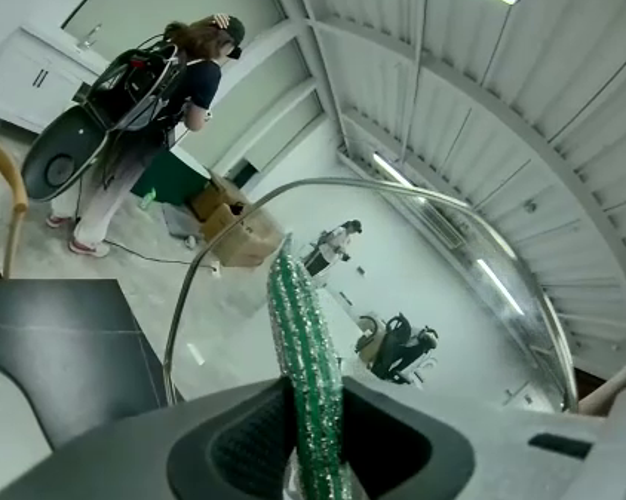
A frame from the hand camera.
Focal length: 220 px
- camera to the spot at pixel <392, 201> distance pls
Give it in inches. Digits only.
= 174.4
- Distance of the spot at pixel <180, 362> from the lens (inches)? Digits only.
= 41.7
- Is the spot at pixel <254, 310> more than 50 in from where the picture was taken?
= Yes.
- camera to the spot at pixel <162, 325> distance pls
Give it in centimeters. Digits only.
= 114.7
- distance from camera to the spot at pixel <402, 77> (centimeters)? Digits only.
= 216.3
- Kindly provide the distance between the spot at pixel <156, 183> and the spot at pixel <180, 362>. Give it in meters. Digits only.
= 1.840
